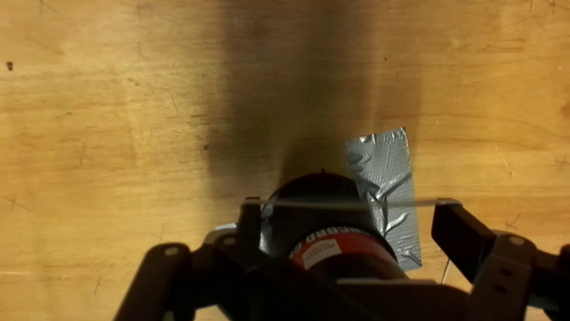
| point (479, 164) depth value (centimetres) | 26.5 |
| point (537, 158) camera range (centimetres) | 26.7 |
| point (501, 17) distance to camera (centimetres) | 23.7 |
| depth reading for point (19, 114) (centimetres) | 23.4 |
| distance from camera to point (506, 63) (centimetres) | 24.6 |
| depth at point (70, 100) (centimetres) | 23.3 |
| point (425, 161) distance from viewpoint (centimetres) | 26.2 |
| distance from point (479, 164) to point (506, 63) (centimetres) | 7.8 |
